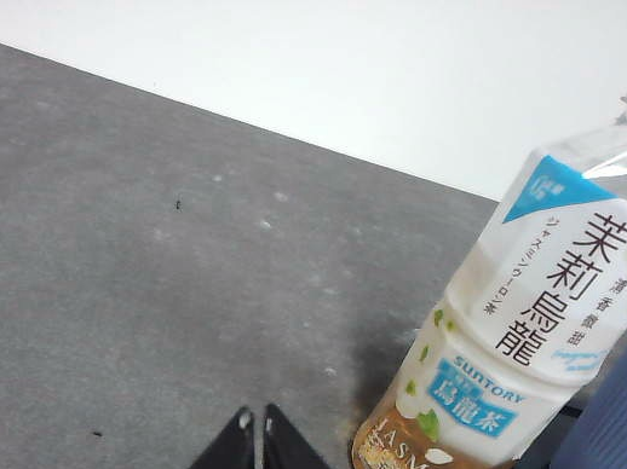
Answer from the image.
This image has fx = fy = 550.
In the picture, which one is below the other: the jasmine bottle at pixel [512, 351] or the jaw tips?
the jaw tips
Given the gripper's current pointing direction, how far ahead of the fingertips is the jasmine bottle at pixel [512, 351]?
8.1 centimetres
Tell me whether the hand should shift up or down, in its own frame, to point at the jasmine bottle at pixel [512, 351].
down
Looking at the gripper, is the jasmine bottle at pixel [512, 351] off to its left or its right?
right
